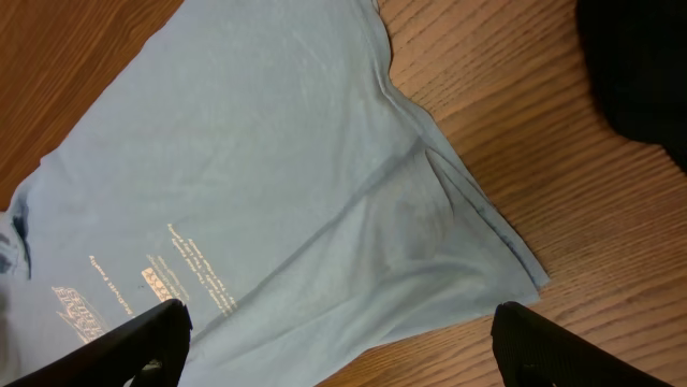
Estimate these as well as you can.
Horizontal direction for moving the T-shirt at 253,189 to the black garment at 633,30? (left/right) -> right
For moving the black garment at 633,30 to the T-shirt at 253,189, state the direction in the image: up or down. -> down
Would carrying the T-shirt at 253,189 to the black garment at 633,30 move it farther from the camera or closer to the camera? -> closer
